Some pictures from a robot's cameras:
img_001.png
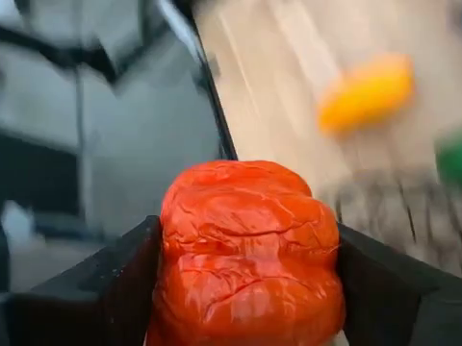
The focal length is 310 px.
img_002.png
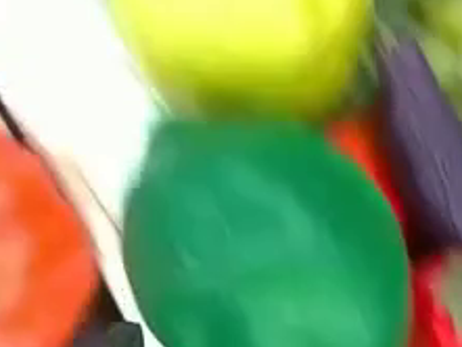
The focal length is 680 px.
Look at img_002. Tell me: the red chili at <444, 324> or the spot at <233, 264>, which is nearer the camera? The spot at <233, 264>
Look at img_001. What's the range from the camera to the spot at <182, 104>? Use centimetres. 182.1 cm
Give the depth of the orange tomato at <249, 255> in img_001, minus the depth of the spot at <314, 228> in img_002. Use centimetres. -6.7 cm
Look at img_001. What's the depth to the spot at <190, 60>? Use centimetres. 64.4 cm
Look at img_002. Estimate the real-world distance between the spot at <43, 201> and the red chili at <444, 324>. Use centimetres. 12.0 cm
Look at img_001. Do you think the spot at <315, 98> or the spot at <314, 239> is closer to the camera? The spot at <314, 239>
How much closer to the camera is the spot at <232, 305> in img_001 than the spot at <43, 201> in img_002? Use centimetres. 12.8 cm
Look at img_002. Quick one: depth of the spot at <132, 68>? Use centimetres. 18.3 cm
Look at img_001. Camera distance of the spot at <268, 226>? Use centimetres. 8.4 cm
